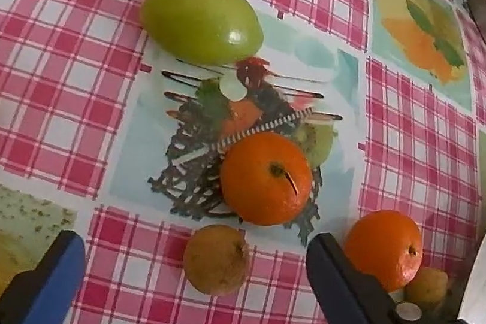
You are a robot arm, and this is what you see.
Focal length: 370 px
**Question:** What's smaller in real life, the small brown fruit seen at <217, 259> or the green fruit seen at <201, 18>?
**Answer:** small brown fruit

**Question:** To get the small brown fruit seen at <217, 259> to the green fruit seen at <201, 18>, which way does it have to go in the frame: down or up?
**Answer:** up

